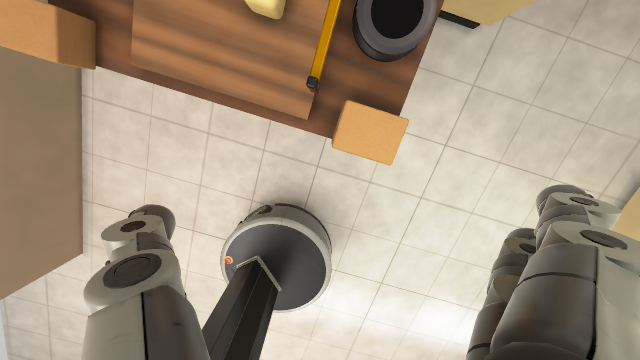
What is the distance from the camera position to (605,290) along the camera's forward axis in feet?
0.172

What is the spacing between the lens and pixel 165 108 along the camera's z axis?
1.228m

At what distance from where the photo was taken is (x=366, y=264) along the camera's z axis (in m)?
1.466

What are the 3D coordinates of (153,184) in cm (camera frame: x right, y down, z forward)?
(-100.6, 2.7, 135.7)

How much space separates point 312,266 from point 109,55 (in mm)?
1084

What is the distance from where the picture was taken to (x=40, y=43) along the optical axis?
32.1cm

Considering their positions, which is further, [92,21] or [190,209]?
[190,209]

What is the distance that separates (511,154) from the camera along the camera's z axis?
4.054 feet

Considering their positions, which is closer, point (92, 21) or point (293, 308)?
point (92, 21)

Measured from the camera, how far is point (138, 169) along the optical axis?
1.333 m

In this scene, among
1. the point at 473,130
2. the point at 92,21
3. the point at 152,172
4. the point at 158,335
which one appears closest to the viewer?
the point at 158,335

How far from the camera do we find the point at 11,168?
1.025 m

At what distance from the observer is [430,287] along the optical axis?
1500 mm

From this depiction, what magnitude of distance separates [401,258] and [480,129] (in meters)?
0.879

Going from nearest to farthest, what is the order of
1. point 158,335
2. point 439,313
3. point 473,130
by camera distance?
1. point 158,335
2. point 473,130
3. point 439,313

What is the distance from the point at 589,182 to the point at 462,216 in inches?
27.48

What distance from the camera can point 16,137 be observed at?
1011mm

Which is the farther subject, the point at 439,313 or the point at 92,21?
the point at 439,313

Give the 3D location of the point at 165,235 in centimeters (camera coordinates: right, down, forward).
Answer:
(-8.6, 3.1, 12.5)

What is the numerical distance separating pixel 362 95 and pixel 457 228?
4.356ft

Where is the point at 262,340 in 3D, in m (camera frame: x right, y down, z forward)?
(-0.238, 0.663, 0.928)

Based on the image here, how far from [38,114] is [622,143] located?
9.692 feet

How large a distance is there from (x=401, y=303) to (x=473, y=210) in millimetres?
784
